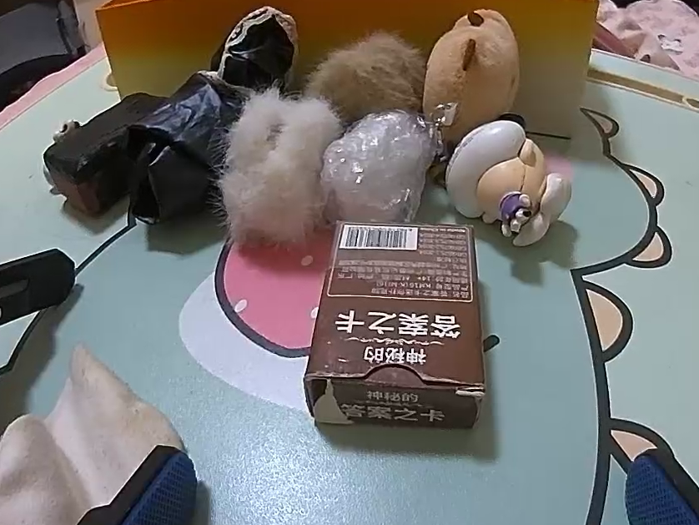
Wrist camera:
### To bring the grey fluffy pom-pom horizontally closer to the bear plush, is moving it leftward in the image the wrong way?
(A) yes (B) no
(A)

### To guard the grey fluffy pom-pom against a sideways collision with the bear plush, on which side of the grey fluffy pom-pom should a bumper go, right or left?
(A) right (B) left
(A)

